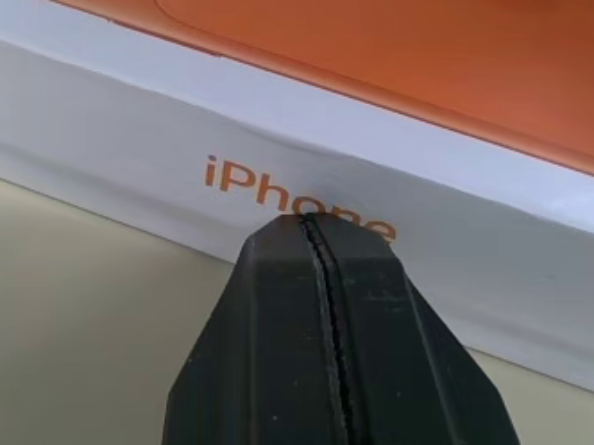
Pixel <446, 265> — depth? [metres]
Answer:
0.102
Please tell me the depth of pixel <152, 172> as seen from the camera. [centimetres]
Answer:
10.4
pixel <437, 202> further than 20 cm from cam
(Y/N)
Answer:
N
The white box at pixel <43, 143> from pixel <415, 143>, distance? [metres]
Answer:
0.057
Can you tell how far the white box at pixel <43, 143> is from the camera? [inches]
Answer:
4.2
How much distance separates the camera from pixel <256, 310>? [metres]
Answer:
0.070
